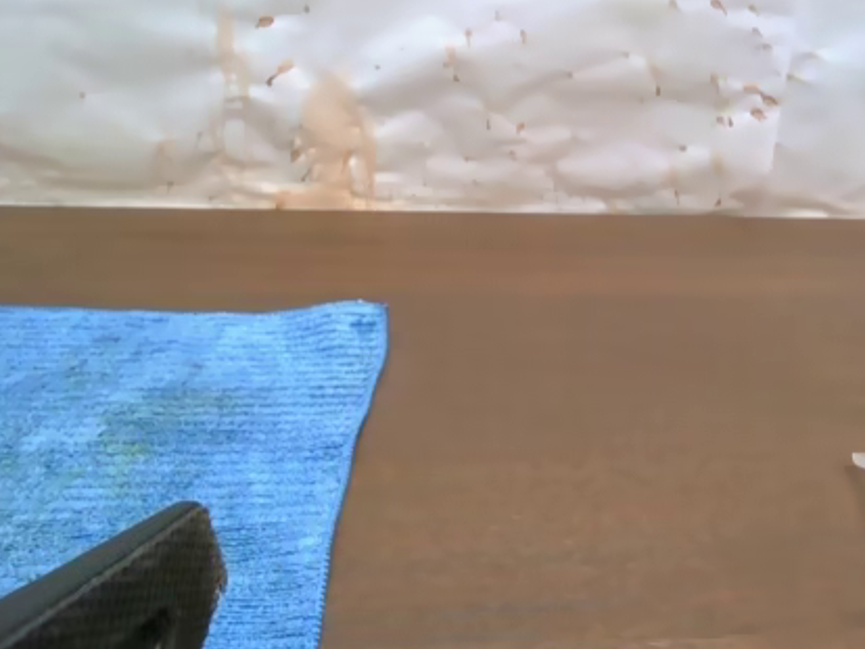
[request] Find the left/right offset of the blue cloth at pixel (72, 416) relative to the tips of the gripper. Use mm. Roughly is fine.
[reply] left 257mm
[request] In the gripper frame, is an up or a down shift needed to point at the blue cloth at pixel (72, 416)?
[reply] down
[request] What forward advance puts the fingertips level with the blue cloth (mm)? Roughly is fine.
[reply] 203mm
